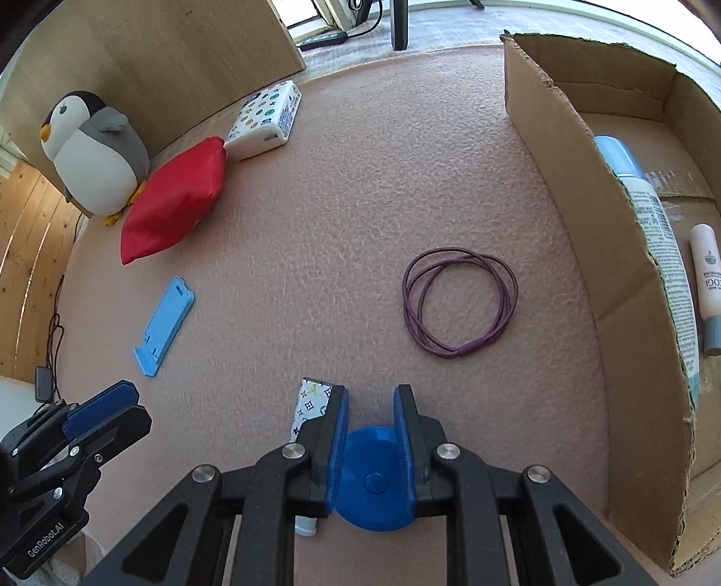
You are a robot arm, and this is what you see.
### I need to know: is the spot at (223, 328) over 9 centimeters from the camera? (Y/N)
Y

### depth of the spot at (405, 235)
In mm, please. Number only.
153

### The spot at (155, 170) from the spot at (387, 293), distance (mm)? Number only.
388

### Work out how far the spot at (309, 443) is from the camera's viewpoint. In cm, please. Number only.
8.3

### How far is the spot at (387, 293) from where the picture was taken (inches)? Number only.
5.8

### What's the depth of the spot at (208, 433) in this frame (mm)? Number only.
156

